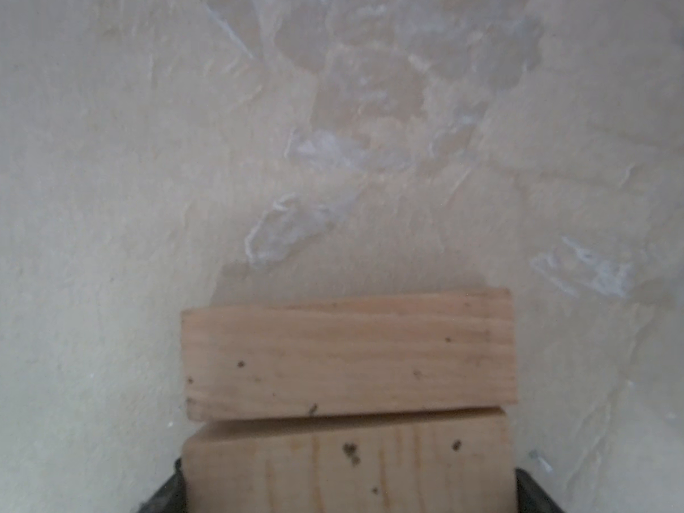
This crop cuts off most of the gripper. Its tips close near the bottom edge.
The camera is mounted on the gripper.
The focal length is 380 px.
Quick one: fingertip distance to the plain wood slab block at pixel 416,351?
1.6 inches.
